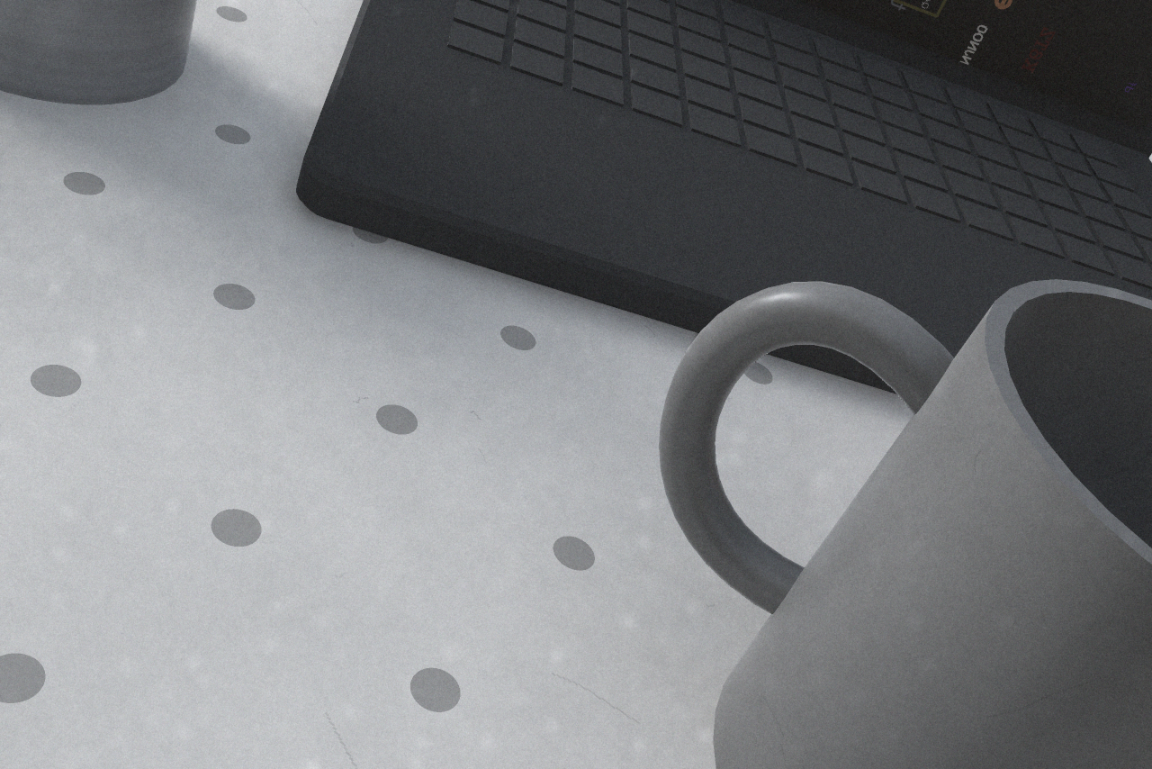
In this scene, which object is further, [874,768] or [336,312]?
[336,312]

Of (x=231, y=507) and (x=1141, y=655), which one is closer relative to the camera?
(x=1141, y=655)

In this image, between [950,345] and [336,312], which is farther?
[950,345]

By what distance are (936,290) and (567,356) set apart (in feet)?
0.40

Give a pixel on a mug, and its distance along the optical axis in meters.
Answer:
[944, 540], 0.163 meters

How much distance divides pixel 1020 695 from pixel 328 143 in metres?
0.20

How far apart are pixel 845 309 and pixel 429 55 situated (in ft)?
0.64

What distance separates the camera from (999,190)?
416 mm

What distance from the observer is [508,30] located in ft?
1.23

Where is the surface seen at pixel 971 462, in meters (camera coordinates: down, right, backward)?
(0.010, 0.052, -0.160)

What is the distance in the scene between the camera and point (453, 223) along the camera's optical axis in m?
0.29

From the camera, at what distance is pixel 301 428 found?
0.771ft

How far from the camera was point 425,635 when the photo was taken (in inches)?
8.23

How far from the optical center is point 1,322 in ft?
0.75

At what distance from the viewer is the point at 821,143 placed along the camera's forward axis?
0.39 meters

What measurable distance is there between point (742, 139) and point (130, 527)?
23.5 cm

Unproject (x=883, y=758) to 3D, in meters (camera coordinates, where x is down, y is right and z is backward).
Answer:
(0.053, 0.044, -0.174)

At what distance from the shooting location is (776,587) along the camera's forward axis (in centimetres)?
21.2
